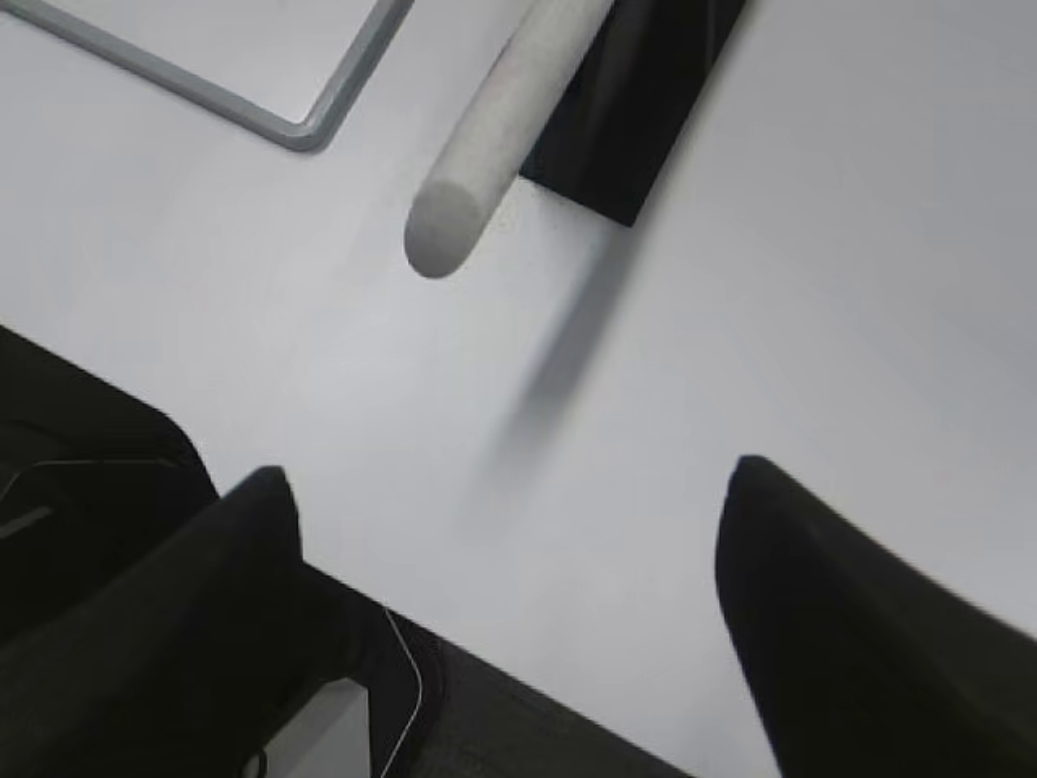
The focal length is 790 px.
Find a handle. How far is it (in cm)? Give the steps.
Location: (495, 136)
Endpoints: (468, 109), (532, 146)
Apparent size = √((532 - 468)² + (146 - 109)²) = 74 px
True size ≈ 1.8 cm
Distance from the camera = focal length × true size / apparent size = 790 × 1.8 / 74 = 19.2 cm
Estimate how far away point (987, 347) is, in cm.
33.4
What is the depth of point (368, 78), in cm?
35.1
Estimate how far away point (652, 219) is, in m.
0.34
